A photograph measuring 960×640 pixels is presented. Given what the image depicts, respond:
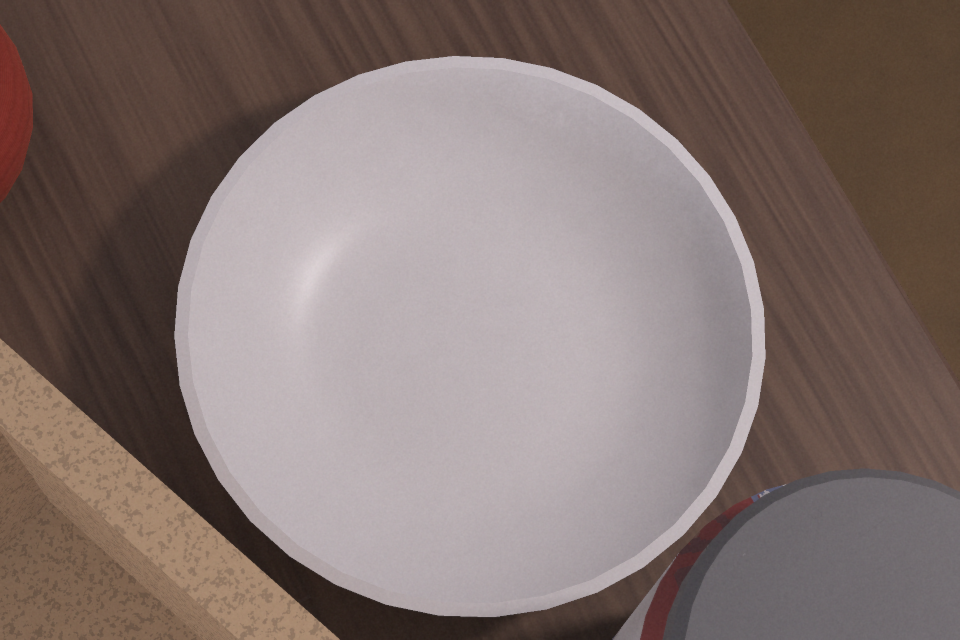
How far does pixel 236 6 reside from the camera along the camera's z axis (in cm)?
47.5

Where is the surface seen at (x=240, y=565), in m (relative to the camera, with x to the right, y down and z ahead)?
(-0.045, 0.046, 0.354)

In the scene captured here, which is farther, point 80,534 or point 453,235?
point 453,235

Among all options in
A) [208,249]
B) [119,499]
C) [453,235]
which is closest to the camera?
[119,499]

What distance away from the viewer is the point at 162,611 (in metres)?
0.422

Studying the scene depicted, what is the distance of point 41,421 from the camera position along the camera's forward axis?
36.1 cm

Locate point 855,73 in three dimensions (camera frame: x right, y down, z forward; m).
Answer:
(0.234, -0.153, 1.164)

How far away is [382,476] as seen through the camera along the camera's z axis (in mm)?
434

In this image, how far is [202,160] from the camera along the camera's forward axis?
1.512 ft

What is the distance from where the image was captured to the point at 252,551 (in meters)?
0.430

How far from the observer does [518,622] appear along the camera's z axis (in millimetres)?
429

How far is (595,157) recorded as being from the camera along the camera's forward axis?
1.473 ft

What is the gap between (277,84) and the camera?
1.538 feet

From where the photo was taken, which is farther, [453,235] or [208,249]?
[453,235]

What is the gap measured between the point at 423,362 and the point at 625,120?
0.074 meters

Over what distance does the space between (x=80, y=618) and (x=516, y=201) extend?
142 millimetres

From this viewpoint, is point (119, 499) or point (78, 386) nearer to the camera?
point (119, 499)

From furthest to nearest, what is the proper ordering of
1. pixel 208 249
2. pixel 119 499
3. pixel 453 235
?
pixel 453 235, pixel 208 249, pixel 119 499

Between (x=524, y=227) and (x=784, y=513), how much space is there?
0.547ft

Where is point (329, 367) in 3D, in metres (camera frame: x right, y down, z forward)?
(-0.036, 0.011, 0.441)

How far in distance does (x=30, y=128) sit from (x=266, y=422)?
87 mm

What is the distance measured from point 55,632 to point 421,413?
97 mm

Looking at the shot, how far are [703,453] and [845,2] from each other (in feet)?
2.665
